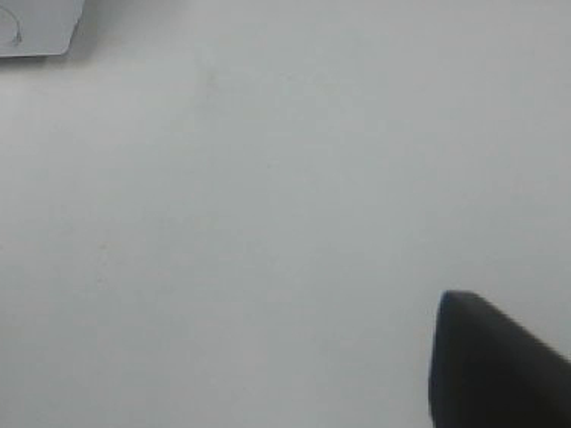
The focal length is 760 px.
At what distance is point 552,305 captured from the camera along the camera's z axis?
40.5cm

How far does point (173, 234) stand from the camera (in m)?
0.433

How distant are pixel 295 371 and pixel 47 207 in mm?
179

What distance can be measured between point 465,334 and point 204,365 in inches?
11.02

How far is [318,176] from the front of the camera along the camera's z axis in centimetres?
45.8

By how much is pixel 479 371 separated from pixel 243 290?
300mm

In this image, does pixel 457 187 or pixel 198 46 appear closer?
pixel 457 187

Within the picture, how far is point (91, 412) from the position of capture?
370 mm

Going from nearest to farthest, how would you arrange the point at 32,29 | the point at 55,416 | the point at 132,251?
the point at 55,416 < the point at 132,251 < the point at 32,29

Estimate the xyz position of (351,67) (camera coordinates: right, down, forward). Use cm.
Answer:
(4.5, -10.0, 51.9)

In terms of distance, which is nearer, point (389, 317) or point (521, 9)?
point (389, 317)

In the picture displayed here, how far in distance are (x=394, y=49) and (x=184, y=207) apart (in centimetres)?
19.4

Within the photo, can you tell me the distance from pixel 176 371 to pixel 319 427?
0.074 m

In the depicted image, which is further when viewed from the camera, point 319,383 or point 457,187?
point 457,187

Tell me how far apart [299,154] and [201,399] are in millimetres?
166

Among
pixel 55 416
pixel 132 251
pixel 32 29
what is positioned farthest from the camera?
pixel 32 29

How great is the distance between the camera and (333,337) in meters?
0.393

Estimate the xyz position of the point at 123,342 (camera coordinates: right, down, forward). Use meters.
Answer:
(-0.083, 0.065, 0.392)

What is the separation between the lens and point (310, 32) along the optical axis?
1.778 ft

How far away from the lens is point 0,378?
1.250 feet

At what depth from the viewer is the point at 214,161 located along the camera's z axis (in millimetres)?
467

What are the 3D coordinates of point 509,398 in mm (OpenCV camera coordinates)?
(29, 24, 107)

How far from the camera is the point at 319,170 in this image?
1.512 feet
